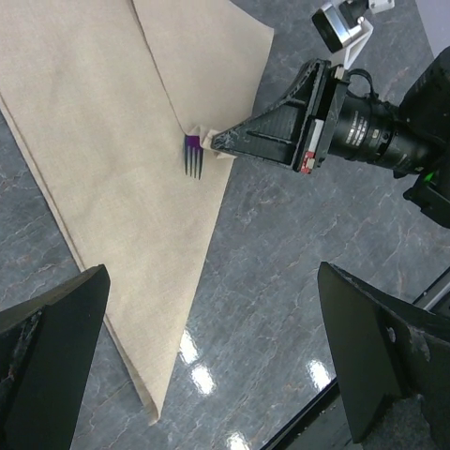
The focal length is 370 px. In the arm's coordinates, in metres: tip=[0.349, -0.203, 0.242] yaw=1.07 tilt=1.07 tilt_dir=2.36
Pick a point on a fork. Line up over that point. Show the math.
Fork: pixel (193, 150)
Spot straight below the gripper: (106, 271)
Offset right in the image ≈ 0.086 m
Offset up in the image ≈ 0.129 m
Image right, in the arm's axes = (cos(yaw), sin(yaw)) = (cos(1.07), sin(1.07)) = (0.480, 0.877)
Image up, in the arm's axes = (-sin(yaw), cos(yaw)) = (-0.877, 0.480)
Move = offset right × image right + offset up × image up = 0.086 × (0.480, 0.877) + 0.129 × (-0.877, 0.480) = (-0.072, 0.137) m
Goal = tip + move = (0.349, -0.203) + (-0.072, 0.137) = (0.277, -0.066) m
Length of the move = √((-0.072)² + 0.137²) = 0.155 m
Lined up to begin with (within 0.02 m)? 0.155 ≥ 0.02, so no
